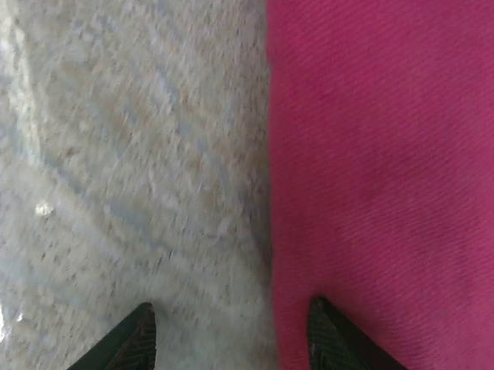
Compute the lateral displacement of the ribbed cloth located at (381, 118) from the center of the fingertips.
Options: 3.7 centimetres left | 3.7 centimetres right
3.7 centimetres right
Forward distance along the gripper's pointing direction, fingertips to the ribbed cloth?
1.3 centimetres.
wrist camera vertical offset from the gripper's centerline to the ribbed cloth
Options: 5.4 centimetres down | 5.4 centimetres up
5.4 centimetres up
